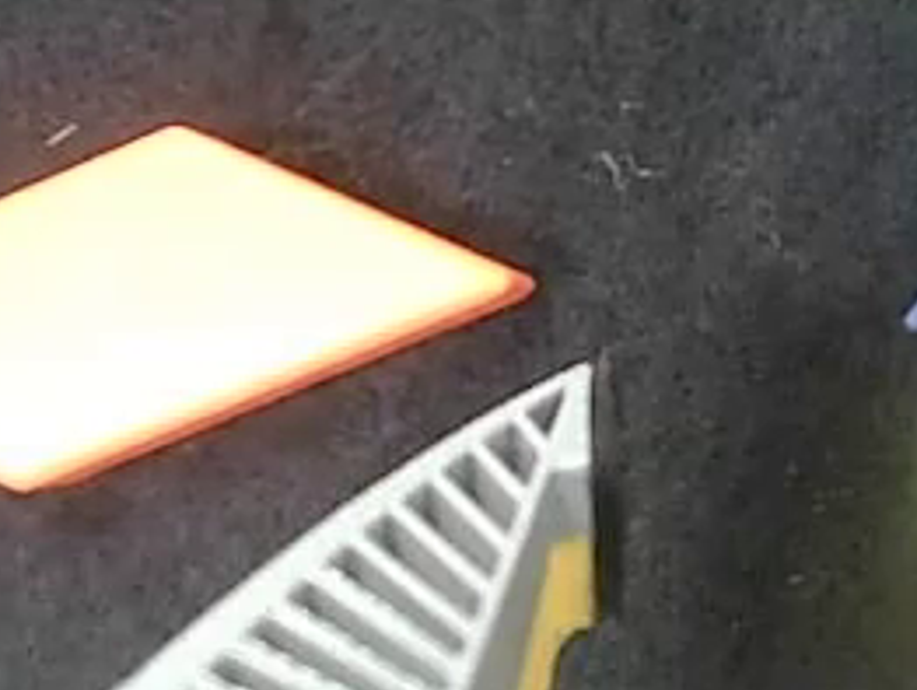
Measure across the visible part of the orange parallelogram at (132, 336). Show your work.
Actual size ≈ 2.9 cm
Endpoints: (66, 174), (174, 440)
Size in pixels = √((174 − 66)² + (440 − 174)²) = 287 px
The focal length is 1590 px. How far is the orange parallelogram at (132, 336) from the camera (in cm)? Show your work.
Depth = focal length × actual size / size in pixels = 1590 × 2.9 / 287 = 16.1 cm
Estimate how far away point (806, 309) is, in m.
0.146
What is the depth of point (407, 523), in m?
0.110
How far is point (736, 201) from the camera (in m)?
0.147
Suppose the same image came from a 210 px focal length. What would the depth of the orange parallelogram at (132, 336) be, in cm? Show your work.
Depth = focal length × actual size / size in pixels = 210 × 2.9 / 287 = 2.1 cm
